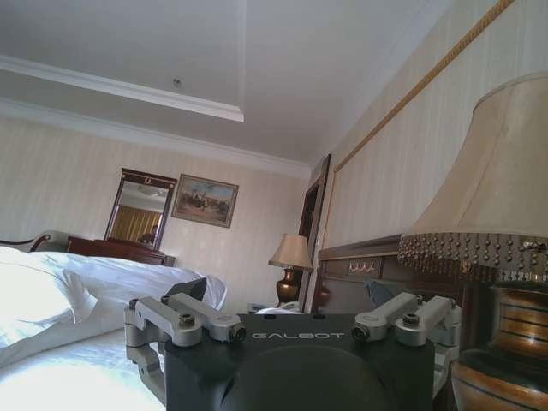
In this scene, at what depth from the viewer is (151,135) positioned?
14.687 feet

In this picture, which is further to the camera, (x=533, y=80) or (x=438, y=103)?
(x=438, y=103)

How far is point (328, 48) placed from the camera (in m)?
2.255

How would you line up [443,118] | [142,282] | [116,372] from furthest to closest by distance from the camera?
[142,282], [443,118], [116,372]

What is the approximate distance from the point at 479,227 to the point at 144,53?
10.356ft

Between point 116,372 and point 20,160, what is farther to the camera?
point 20,160

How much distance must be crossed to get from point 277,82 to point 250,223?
81.31 inches

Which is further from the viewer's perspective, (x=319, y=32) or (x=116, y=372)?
(x=319, y=32)

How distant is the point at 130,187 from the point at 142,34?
213.2 centimetres

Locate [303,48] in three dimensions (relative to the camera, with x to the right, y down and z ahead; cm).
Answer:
(23.3, -109.6, 230.3)

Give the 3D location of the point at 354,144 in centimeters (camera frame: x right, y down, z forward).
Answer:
(66.3, -49.0, 261.0)

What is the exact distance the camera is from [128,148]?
442.1 centimetres

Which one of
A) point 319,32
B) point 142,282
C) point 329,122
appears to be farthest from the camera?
point 329,122

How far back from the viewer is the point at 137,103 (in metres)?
3.662

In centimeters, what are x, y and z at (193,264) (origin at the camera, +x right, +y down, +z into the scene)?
(-96.0, 72.2, 424.0)

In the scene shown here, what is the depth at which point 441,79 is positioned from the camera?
1411 millimetres

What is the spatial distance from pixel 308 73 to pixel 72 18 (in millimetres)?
1909

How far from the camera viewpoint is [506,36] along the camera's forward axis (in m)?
1.046

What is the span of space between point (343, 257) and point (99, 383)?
1.534 metres

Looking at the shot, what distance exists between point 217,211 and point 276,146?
3.702 feet

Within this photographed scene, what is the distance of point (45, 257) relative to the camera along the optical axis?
1.305 metres

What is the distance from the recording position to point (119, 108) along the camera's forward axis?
3889mm

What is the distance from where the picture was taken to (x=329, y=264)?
2414mm
